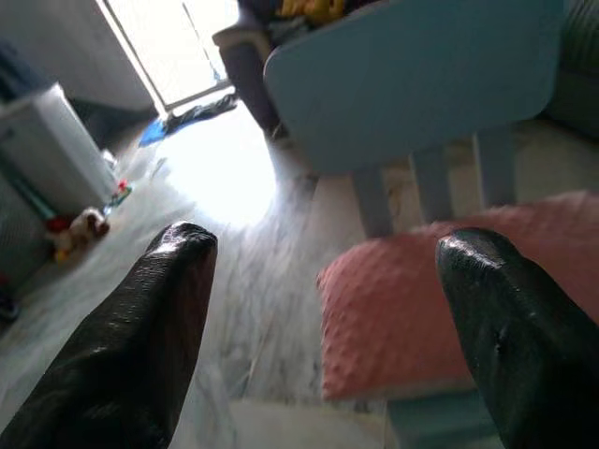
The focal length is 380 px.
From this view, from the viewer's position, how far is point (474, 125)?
0.517 m

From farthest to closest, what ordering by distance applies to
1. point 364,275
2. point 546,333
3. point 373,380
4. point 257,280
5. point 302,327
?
point 257,280, point 302,327, point 364,275, point 373,380, point 546,333

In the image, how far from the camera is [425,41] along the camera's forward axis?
47.0 centimetres

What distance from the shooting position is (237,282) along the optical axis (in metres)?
1.142

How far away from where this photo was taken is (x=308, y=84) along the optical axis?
0.493m

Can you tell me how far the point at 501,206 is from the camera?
0.563 metres

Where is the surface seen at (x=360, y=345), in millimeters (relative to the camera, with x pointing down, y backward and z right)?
(141, -446, 67)

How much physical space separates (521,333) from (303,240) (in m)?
1.126

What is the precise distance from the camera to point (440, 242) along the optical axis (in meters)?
0.104

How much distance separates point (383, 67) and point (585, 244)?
12.66 inches

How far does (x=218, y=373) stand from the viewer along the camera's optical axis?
0.937 meters

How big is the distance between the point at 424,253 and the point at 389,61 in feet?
0.820

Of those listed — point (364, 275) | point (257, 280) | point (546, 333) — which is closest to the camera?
point (546, 333)

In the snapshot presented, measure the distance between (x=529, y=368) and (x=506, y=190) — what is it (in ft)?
1.853

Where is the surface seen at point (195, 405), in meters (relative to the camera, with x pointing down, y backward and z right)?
(0.426, -0.899, -0.255)

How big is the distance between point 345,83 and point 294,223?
2.635 feet

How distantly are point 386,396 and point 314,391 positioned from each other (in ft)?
1.481

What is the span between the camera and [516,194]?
1.842ft

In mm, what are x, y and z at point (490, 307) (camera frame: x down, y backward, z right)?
(16, -76, 37)

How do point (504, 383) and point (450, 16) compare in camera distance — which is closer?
point (504, 383)

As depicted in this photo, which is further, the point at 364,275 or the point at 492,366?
the point at 364,275

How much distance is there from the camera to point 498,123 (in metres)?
0.515

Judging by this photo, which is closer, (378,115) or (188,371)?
(188,371)
